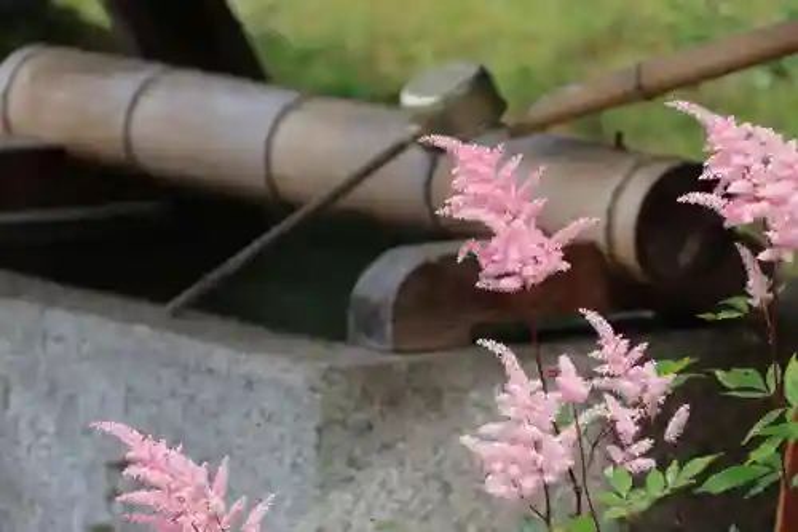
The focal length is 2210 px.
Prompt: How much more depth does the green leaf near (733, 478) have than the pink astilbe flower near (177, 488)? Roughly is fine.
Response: roughly 20 centimeters

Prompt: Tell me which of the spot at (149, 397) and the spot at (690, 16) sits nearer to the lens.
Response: the spot at (149, 397)

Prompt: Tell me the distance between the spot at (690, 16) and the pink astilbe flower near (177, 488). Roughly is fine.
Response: roughly 150 centimeters

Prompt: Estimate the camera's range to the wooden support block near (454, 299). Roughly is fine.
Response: roughly 195 centimeters

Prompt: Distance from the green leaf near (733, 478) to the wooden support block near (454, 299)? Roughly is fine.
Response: roughly 57 centimeters

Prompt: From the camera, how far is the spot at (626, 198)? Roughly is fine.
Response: roughly 201 centimeters

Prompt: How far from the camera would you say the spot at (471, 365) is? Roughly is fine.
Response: roughly 193 centimeters

